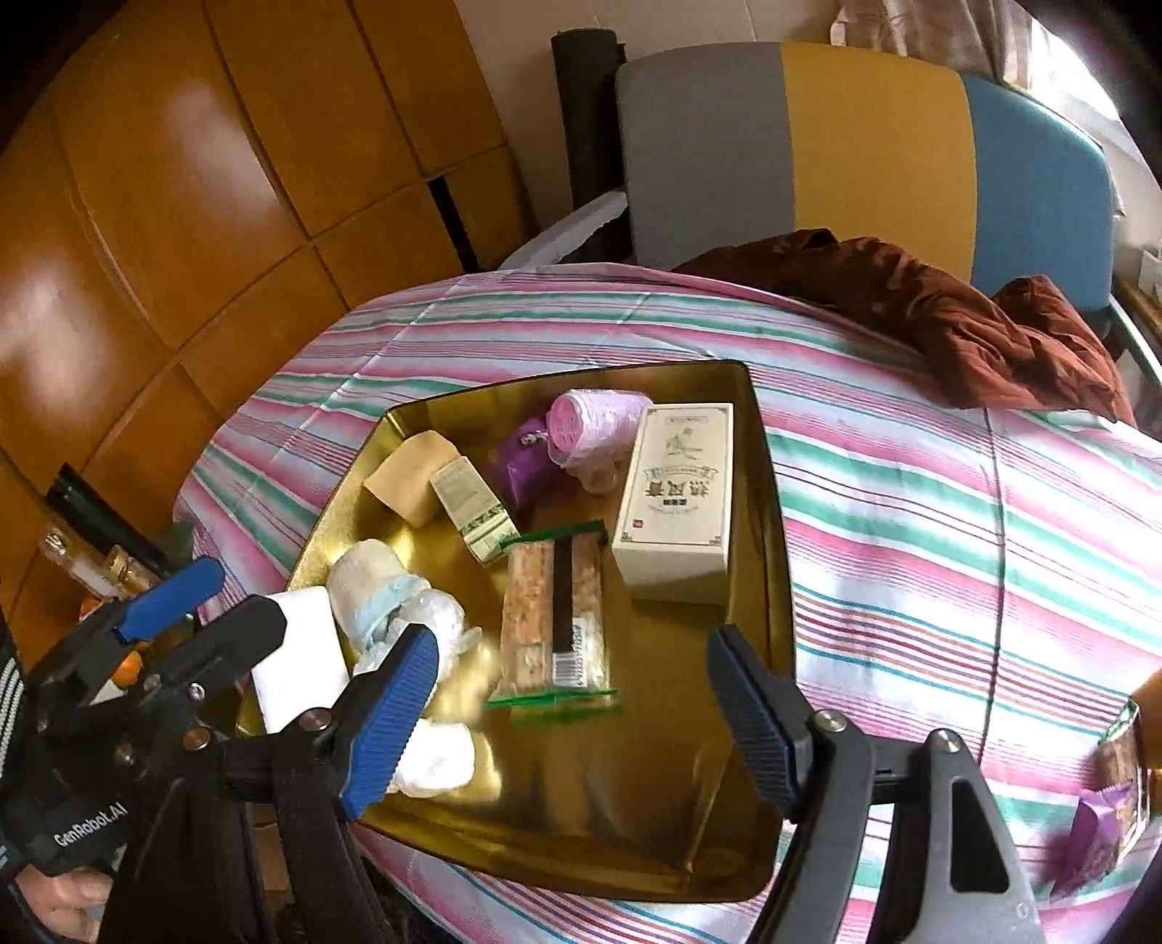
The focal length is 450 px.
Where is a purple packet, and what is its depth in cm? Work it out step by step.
Position in the image: (522, 470)
Endpoints: (503, 439), (548, 484)
Size in pixels = sqrt((548 - 503)**2 + (484 - 439)**2) = 64 px
Actual size ~ 4.2 cm
Depth = focal length * actual size / size in pixels = 450 * 4.2 / 64 = 29.5 cm
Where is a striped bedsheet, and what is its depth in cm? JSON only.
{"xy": [937, 614], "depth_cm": 17.4}
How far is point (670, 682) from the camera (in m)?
0.20
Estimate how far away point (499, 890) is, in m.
0.15
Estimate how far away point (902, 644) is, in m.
0.17
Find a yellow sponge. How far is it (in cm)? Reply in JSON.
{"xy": [397, 483], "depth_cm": 29.8}
